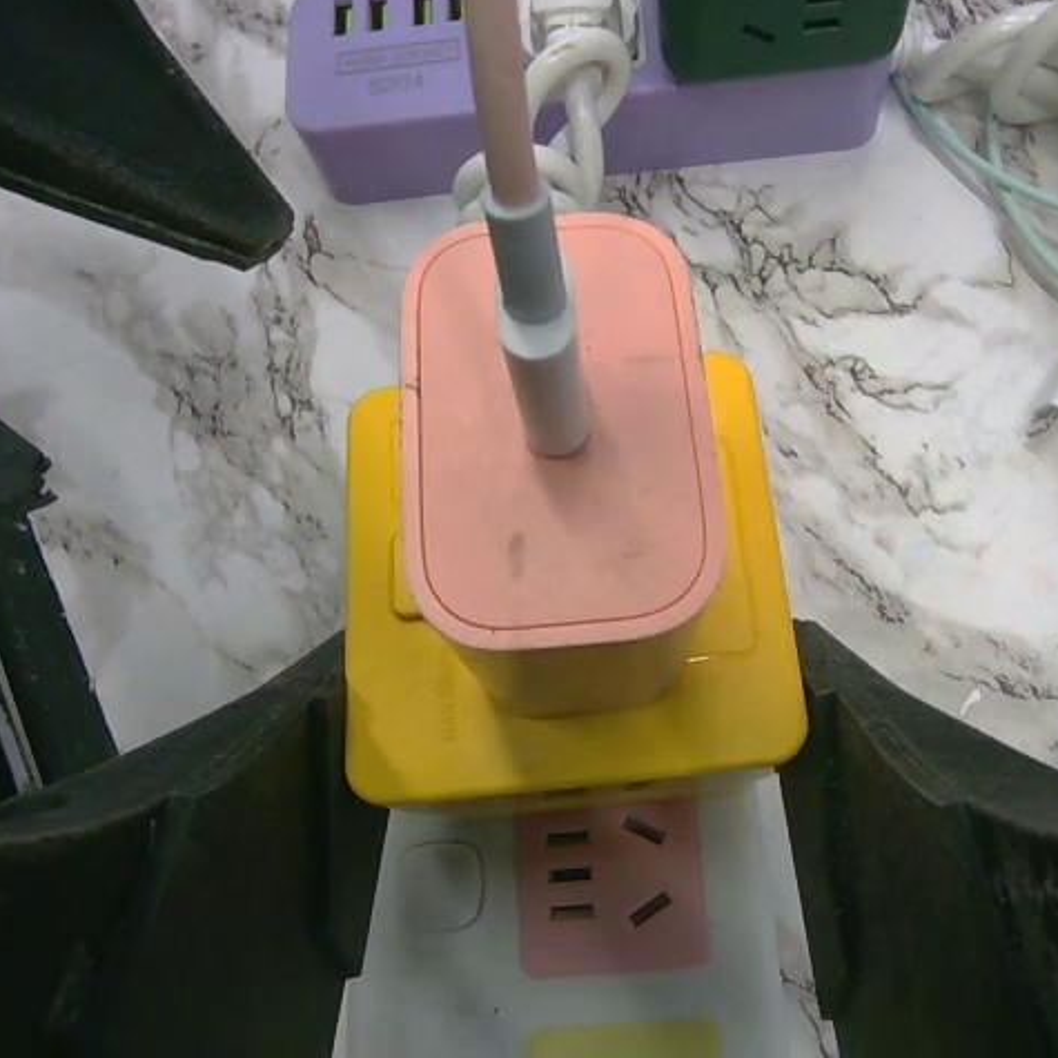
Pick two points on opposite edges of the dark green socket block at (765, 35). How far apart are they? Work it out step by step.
Real span ~ 5.4 cm
Edges: (662, 35), (898, 35)
Apparent span = 898 - 662 = 236 px
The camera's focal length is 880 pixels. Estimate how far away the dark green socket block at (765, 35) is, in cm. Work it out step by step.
Depth = focal length * real span / apparent span = 880 * 5.4 / 236 = 20.1 cm
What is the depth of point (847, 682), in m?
0.109
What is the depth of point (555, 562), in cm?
7.3
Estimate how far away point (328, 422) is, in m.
0.230
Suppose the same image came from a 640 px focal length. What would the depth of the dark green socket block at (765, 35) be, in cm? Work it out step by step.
Depth = focal length * real span / apparent span = 640 * 5.4 / 236 = 14.6 cm
